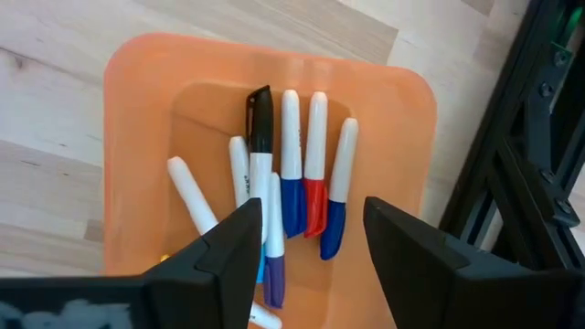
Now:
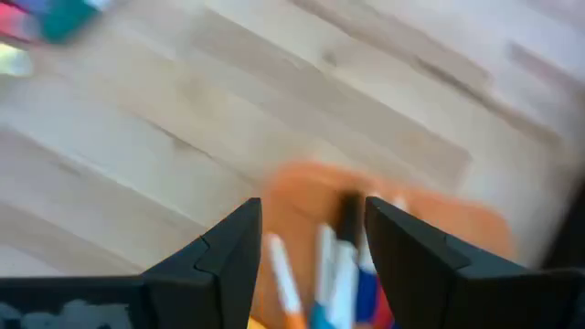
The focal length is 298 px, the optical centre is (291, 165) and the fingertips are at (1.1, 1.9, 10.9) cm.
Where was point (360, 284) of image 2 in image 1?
[283, 195]
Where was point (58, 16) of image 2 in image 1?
out of view
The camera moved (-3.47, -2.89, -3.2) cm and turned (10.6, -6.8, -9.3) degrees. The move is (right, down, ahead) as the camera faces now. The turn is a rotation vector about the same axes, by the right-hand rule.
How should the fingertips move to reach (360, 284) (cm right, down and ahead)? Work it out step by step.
Same point in image 1: (283, 195)
Lens distortion: small
Corrected for the turn = (283, 195) rotated by (-10.6, 6.8, 9.3) degrees = (309, 254)
Shift in x = 309 − 360 = -51 px
Pixels from centre = 309 − 291 = 18 px
Depth = (focal length × move right − pixels from centre × move ahead) / shift = (298 × (-3.47) − 18 × (-3.2)) / (-51) = (-1034.06 − (-57.6)) / (-51) = -976.46 / (-51) = 19.1 cm
Right of the camera = (x − centre x) × depth / focal length = (360 − 291) × 19.1 / 298 = 4.4 cm
Down from the camera = (y − centre y) × depth / focal length = (284 − 165) × 19.1 / 298 = 7.6 cm
Offset = (right, down, depth) − fingertips = (4.4, 7.6, 19.1) − (1.1, 1.9, 10.9) = (3.3, 5.7, 8.2) cm
Between the fingers? no
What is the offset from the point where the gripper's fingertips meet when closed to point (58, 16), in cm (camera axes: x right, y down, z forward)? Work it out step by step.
Same point in image 1: out of view, so can't triangulate
Estimated depth ≈ 18.6 cm
Right of the camera ≈ -14.8 cm
Down from the camera ≈ -9.4 cm
Offset = (right, down, depth) − fingertips = (-14.8, -9.4, 18.6) − (1.1, 1.9, 10.9) = (-15.9, -11.3, 7.7) cm
Between the fingers? no
